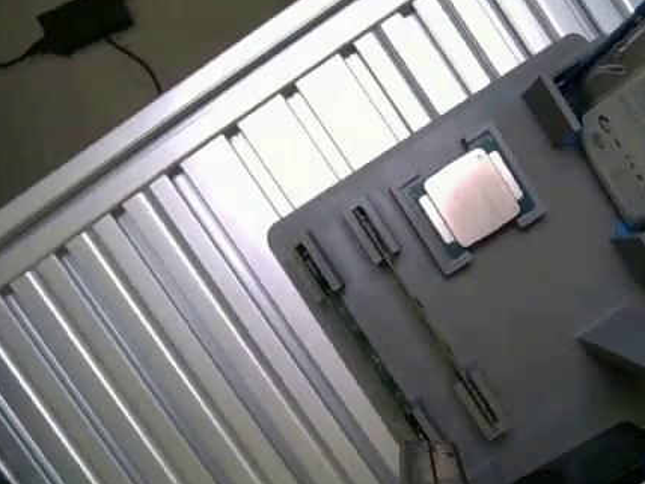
Which half of the picture would contain the processor chip at column 473, row 196, left or right, after a flip that keeps the top and bottom edges where they are? Answer: Left.
Which half of the frame is the better place to drop a tool that must not touch the processor chip at column 473, row 196, right or left? Answer: Left.
